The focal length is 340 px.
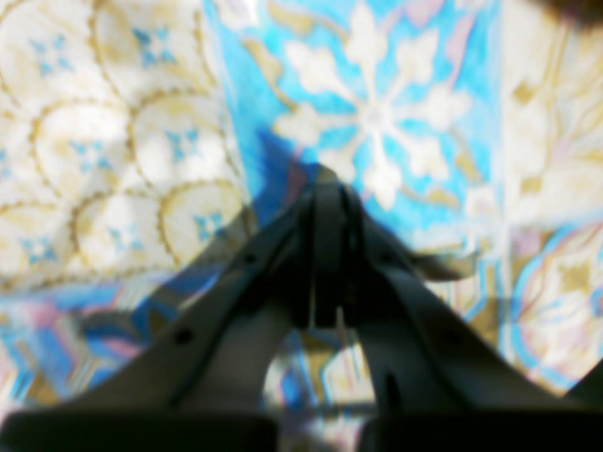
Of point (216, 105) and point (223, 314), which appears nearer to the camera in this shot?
point (223, 314)

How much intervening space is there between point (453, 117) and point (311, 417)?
13.8cm

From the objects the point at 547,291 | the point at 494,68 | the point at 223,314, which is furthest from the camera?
the point at 547,291

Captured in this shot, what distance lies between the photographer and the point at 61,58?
99 mm

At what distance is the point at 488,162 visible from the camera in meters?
0.11

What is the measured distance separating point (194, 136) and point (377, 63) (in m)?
0.06

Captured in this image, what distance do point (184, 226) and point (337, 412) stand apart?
107 millimetres

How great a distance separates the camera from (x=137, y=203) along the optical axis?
4.59 inches

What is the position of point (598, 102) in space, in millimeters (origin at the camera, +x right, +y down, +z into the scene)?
(96, -40, 102)

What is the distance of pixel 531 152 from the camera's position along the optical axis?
10.8cm

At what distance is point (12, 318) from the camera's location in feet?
0.44

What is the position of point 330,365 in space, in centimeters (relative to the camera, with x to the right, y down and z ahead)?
(1.2, 5.9, 14.2)

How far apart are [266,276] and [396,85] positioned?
0.224 ft

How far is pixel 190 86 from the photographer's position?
10.2cm

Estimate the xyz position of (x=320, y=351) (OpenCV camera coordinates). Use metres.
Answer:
(0.008, 0.052, 0.139)

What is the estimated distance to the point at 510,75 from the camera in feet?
0.33

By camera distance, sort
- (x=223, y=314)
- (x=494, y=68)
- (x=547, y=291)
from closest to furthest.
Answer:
(x=223, y=314), (x=494, y=68), (x=547, y=291)

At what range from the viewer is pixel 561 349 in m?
0.14

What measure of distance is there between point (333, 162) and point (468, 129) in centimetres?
4.5

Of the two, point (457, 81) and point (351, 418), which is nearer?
point (457, 81)

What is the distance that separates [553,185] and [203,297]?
118mm

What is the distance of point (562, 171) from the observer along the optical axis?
0.11 m

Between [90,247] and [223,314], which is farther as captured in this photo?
[90,247]
